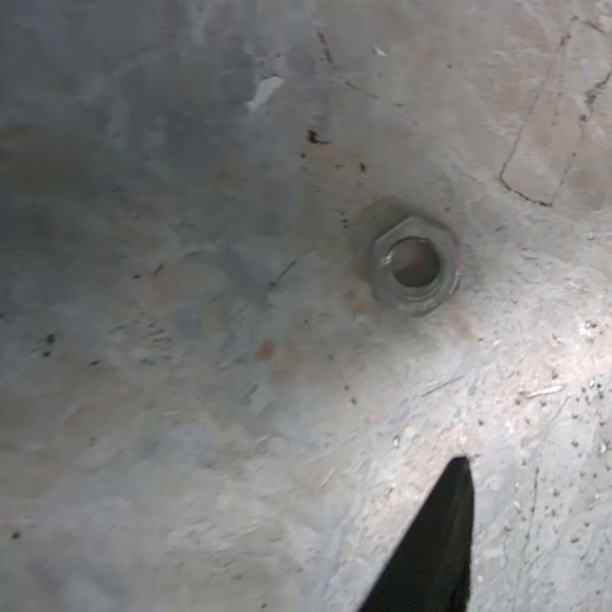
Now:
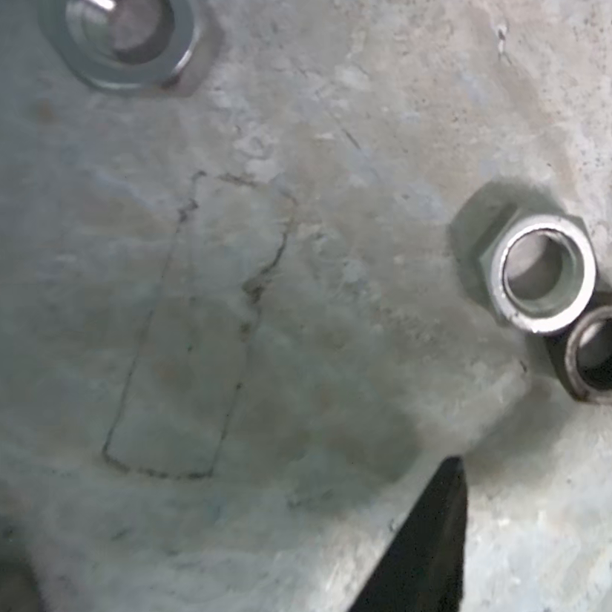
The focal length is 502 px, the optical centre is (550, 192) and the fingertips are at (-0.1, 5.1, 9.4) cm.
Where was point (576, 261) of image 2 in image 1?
out of view
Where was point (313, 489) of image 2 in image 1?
[602, 232]
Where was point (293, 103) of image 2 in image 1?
out of view
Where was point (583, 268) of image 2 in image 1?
out of view
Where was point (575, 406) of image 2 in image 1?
out of view
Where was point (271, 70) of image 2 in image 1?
out of view
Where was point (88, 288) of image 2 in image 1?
[509, 73]
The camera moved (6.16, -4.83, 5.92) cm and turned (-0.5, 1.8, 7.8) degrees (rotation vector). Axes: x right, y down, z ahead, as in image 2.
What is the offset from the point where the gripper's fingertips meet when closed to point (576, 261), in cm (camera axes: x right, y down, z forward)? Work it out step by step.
In image 1: out of view, so can't triangulate
Estimated depth: about 10.5 cm
Right of the camera = (x - centre x) * depth / focal length = (576 - 550) * 10.5 / 502 = 0.5 cm
Down from the camera = (y - centre y) * depth / focal length = (261 - 192) * 10.5 / 502 = 1.4 cm
From the fingertips = (right, down, depth) - fingertips = (0.5, 1.4, 10.5) - (-0.1, 5.1, 9.4) = (0.6, -3.7, 1.1) cm
Would the fingertips close on that exact spot? no
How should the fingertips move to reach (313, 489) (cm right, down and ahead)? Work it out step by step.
In image 1: (602, 232)
Lens distortion: small
Corrected for the turn = (602, 232) rotated by (0.5, -1.8, -7.8) degrees = (591, 221)
Parallax in x = 591 - 313 = 278 px
Pixels from centre = 591 - 550 = 41 px
Depth = (focal length * move right - pixels from centre * move ahead) / parallax = (502 * 6.16 - 41 * 5.92) / 278 = (3092.32 - 242.72) / 278 = 2849.6 / 278 = 10.3 cm
Right of the camera: about -4.9 cm
Down from the camera: about 5.7 cm
From the fingertips = (right, down, depth) - fingertips = (-4.9, 5.7, 10.3) - (-0.1, 5.1, 9.4) = (-4.8, 0.6, 0.9) cm
Would the fingertips close on that exact spot? maybe
